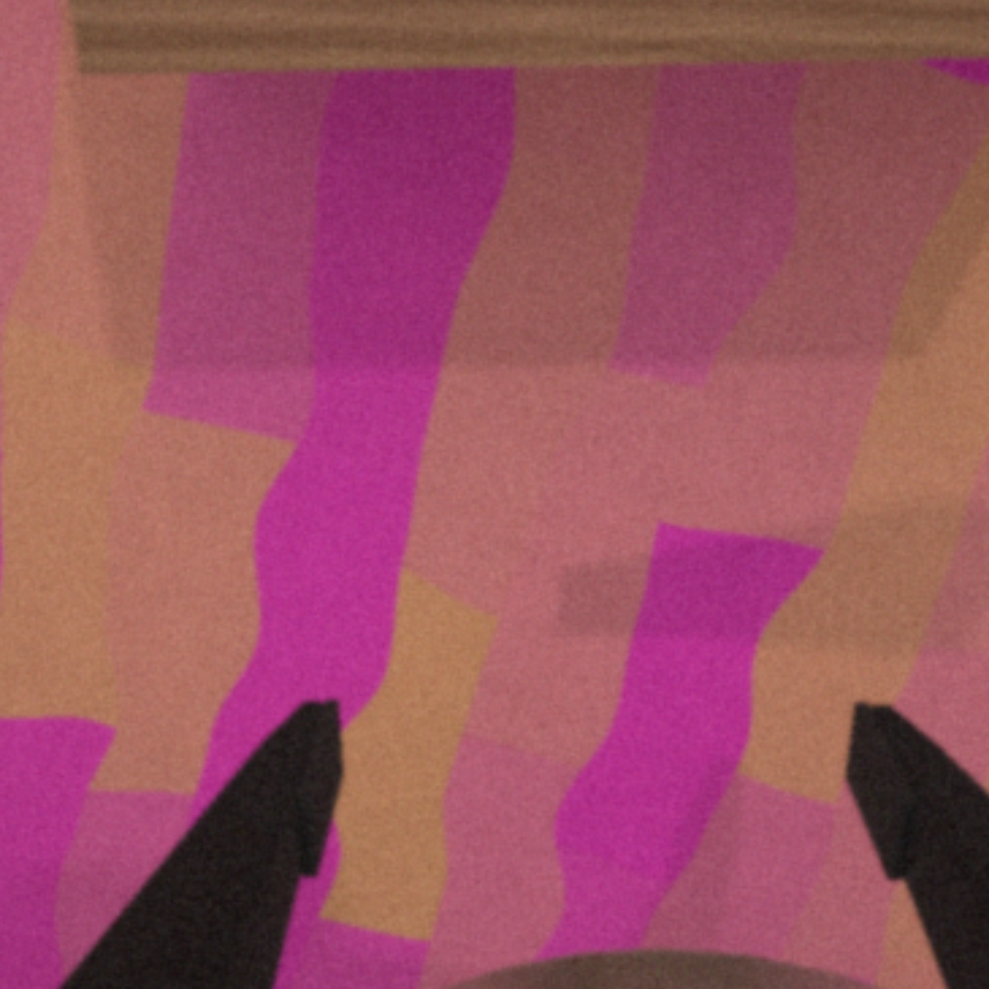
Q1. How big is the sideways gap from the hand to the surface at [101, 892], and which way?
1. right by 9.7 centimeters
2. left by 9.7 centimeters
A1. 2

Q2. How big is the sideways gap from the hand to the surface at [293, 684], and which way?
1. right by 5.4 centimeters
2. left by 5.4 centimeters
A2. 2

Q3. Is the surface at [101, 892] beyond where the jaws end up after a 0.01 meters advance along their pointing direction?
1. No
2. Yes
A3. 2

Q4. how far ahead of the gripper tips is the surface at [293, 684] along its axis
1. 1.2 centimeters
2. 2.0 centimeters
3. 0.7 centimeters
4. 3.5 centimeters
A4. 4

